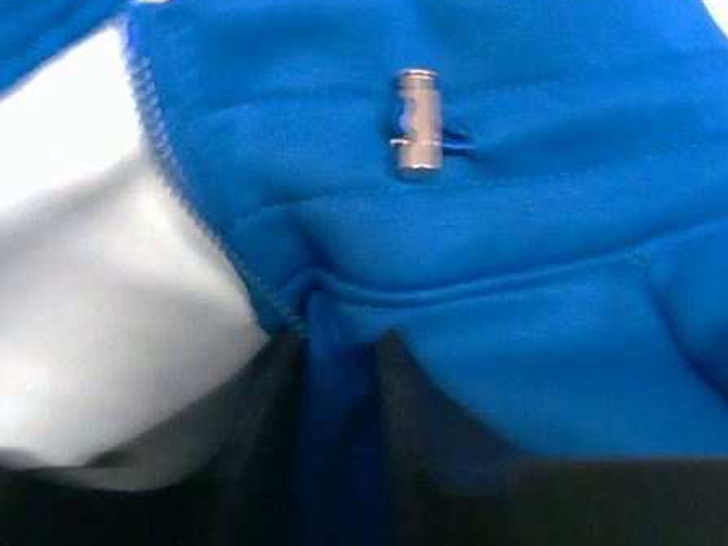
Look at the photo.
Q: depth from camera for point [720, 39]
A: 15.6 cm.
Q: distance from camera to point [87, 204]?
A: 14.1 cm.
Q: Give me the range from the camera to point [455, 374].
A: 13.1 cm.
Q: How much is the distance from point [495, 20] to point [588, 131]?
A: 3.2 cm.
Q: Distance of point [491, 31] from camera < 8 cm? Return a boolean.
A: False
Q: For this image, determine the depth of point [495, 20].
A: 14.2 cm.
Q: What's the distance to point [588, 131] from the camera position?
A: 14.1 cm.
